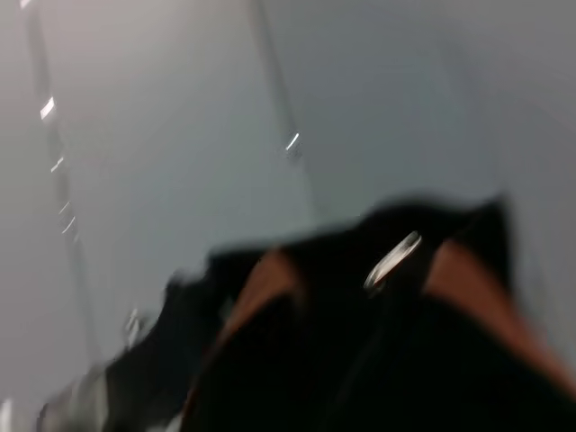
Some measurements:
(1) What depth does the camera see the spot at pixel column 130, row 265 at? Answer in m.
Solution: 0.832
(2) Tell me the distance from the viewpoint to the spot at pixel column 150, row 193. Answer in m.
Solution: 0.877
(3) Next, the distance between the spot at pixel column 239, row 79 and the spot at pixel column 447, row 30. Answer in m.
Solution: 0.432
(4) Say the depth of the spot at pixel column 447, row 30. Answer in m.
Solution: 0.692
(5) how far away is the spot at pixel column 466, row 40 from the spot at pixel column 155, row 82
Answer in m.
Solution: 0.516
